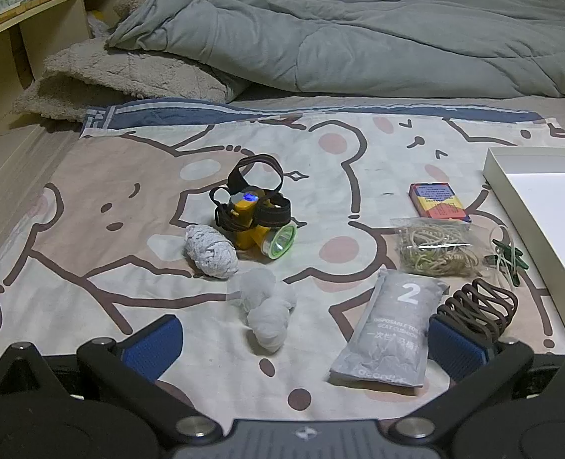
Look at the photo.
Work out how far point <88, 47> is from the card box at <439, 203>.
0.741 meters

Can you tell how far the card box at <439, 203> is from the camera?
0.463 meters

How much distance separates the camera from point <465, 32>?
0.736 meters

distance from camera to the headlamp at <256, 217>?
0.406 meters

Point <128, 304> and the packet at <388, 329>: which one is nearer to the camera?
The packet at <388, 329>

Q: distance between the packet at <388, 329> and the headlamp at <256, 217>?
0.184 meters

